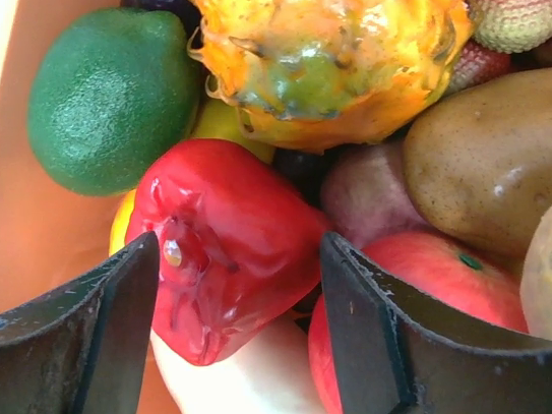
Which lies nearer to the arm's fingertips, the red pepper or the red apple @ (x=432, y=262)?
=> the red pepper
